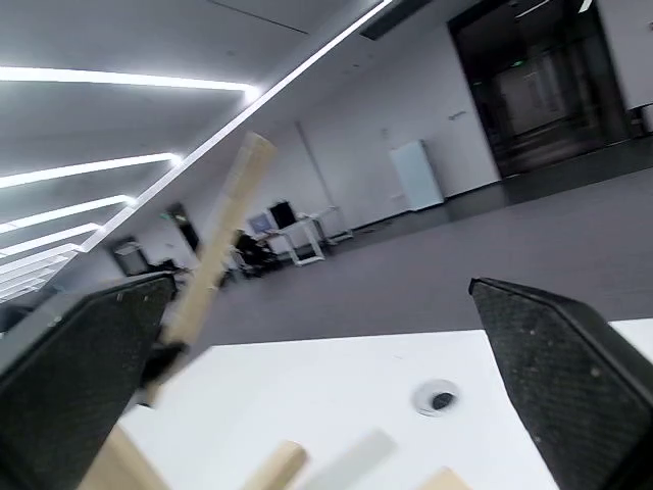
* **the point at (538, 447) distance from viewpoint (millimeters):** 69
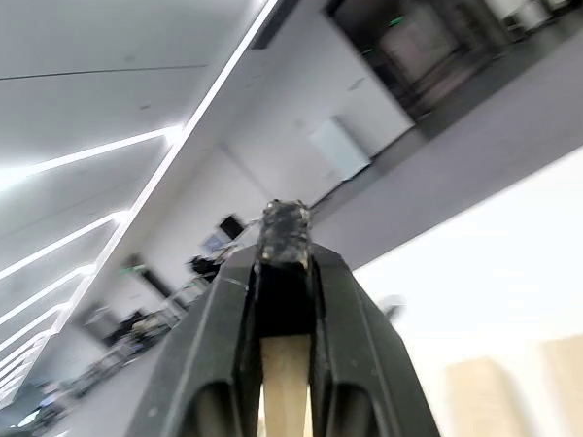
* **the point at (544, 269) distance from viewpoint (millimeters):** 231
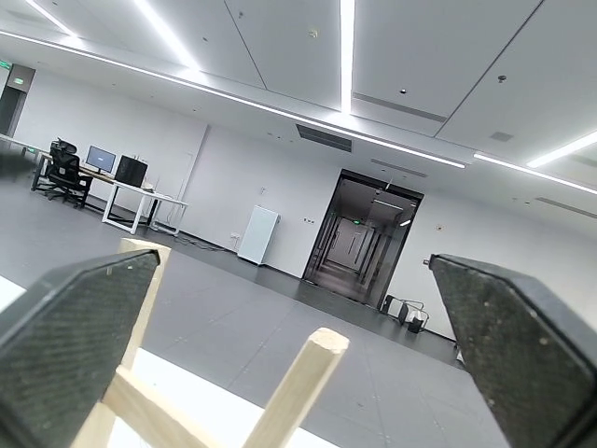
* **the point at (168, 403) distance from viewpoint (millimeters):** 195
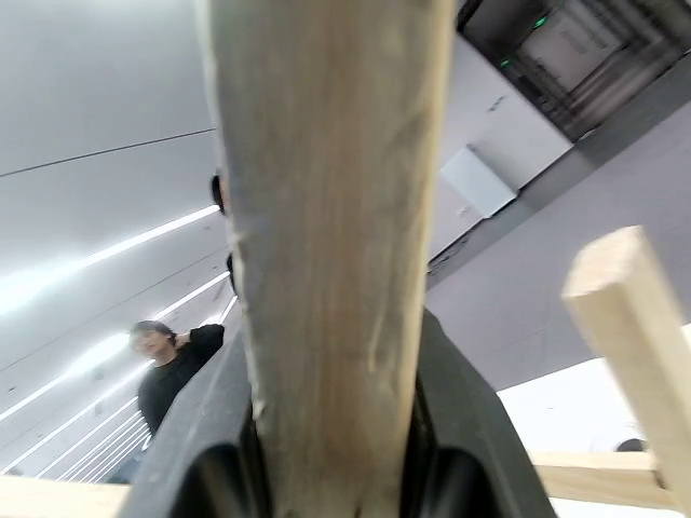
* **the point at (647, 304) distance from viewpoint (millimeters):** 103
